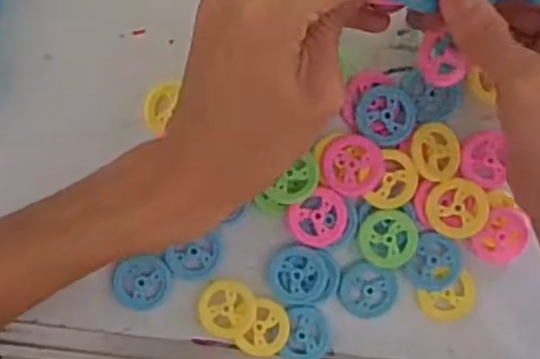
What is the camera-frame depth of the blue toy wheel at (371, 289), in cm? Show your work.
Opposite edges: (338, 289), (398, 289)
Real span parallel to the image plane ≈ 3.1 cm
Span in pixels = 398 - 338 = 60 px
Focal length ≈ 680 px
Distance = focal length · real span / span in pixels = 680 · 3.1 / 60 = 35.1 cm
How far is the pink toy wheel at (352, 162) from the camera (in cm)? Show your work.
Opposite edges: (319, 166), (385, 166)
Real span parallel to the image plane ≈ 3.2 cm
Span in pixels = 385 - 319 = 66 px
Distance = focal length · real span / span in pixels = 680 · 3.2 / 66 = 33.0 cm
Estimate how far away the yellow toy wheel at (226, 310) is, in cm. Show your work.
Opposite edges: (226, 279), (226, 341)
Real span parallel to the image plane ≈ 3.2 cm
Span in pixels = 341 - 279 = 62 px
Distance = focal length · real span / span in pixels = 680 · 3.2 / 62 = 35.1 cm
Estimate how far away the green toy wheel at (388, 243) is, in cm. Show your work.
Opposite edges: (357, 240), (419, 240)
Real span parallel to the image plane ≈ 3.1 cm
Span in pixels = 419 - 357 = 62 px
Distance = focal length · real span / span in pixels = 680 · 3.1 / 62 = 34.0 cm
